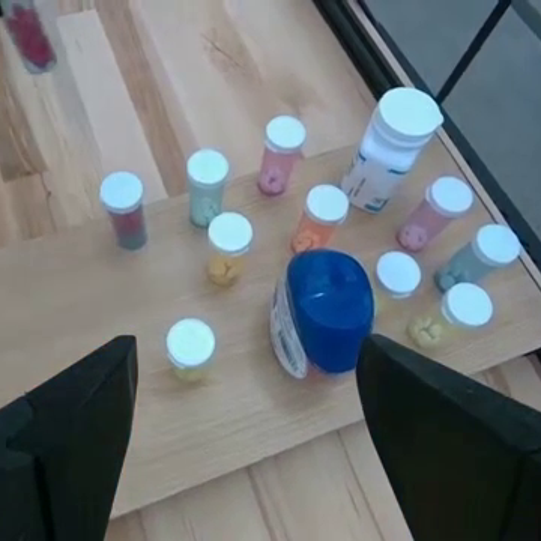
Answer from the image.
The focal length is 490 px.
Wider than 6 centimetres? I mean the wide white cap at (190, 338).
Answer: No
